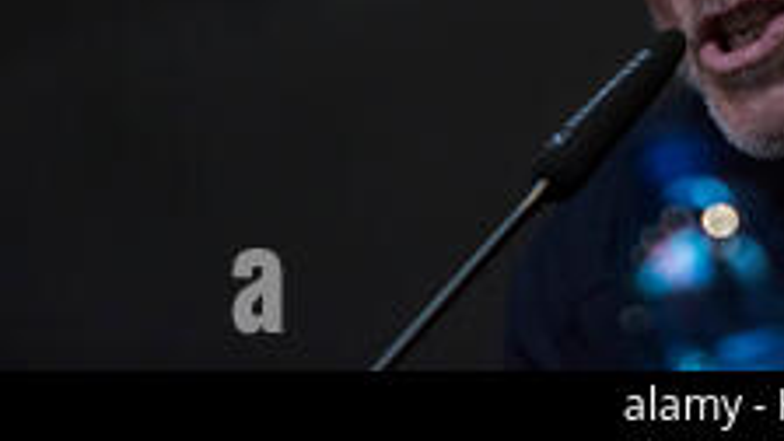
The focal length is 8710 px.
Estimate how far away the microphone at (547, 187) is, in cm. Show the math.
Edges: (370, 366), (685, 51)
True size across the view ≈ 12.9 cm
Size in pixels = √((685 - 370)² + (366 - 51)²) = 445 px
Depth = focal length × true size / size in pixels = 8710 × 12.9 / 445 = 252.5 cm
